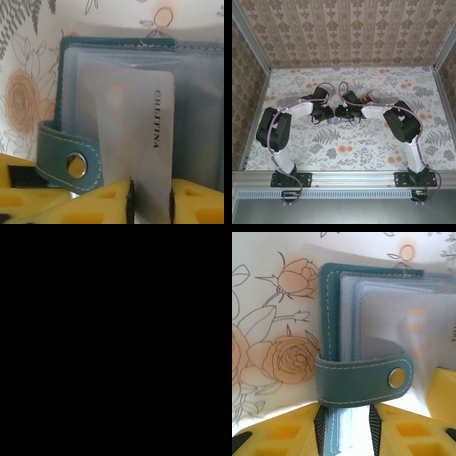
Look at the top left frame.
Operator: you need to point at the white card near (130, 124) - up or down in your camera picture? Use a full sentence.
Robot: To line up on the white card near (130, 124), the camera view shows the gripper should go up.
